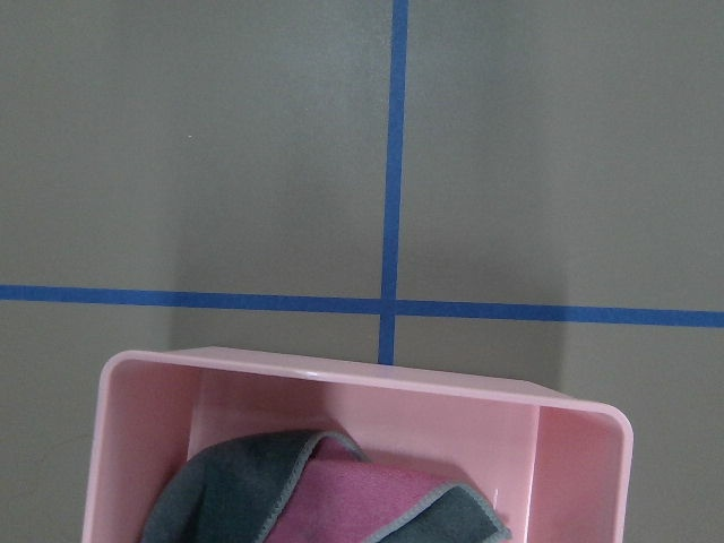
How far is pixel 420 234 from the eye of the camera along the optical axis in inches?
13.54

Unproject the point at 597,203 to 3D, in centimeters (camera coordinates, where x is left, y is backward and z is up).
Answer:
(-15.2, -33.9, 4.3)

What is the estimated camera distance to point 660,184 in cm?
33.7

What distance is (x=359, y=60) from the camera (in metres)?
0.349

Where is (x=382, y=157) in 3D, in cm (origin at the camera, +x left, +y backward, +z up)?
(-1.3, -34.6, 7.4)

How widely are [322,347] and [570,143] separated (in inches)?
8.28

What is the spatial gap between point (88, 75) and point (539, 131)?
306 mm

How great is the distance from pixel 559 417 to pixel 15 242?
372 millimetres

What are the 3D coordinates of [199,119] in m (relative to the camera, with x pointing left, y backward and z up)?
(0.110, -0.353, 0.102)

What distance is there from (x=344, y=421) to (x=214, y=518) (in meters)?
0.100

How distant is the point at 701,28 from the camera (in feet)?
1.111

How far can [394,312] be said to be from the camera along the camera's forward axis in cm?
34.4

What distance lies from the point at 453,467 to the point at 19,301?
0.312 metres

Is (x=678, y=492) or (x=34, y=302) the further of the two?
(x=34, y=302)

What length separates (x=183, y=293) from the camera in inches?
13.81

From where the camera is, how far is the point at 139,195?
35.4 centimetres

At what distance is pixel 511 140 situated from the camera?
342 millimetres

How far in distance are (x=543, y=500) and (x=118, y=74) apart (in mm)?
392

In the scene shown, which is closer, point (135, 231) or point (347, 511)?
point (347, 511)

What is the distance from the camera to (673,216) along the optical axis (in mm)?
336

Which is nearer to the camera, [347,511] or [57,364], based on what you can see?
[347,511]
